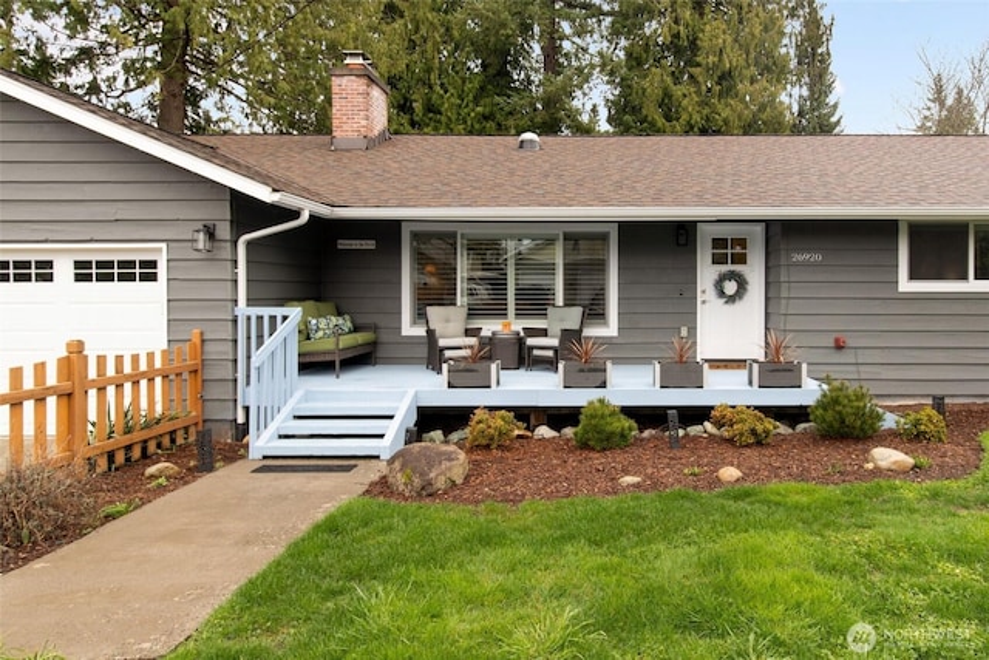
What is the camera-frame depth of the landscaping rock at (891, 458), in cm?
503.9
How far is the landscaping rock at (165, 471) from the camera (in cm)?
538.3
